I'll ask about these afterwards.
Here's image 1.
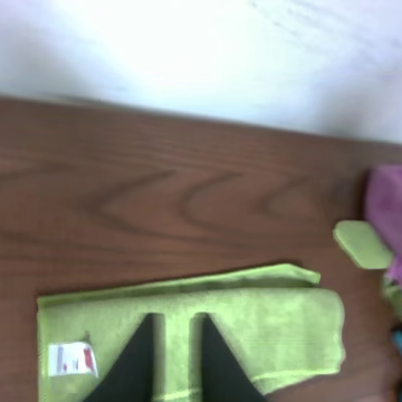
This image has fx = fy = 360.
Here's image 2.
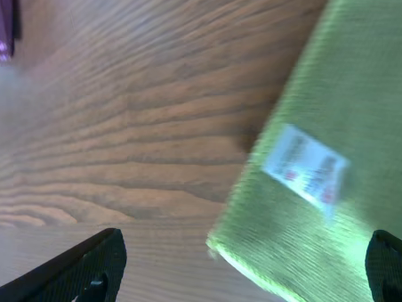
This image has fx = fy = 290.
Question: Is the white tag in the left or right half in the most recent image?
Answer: right

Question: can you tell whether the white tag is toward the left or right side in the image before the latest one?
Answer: left

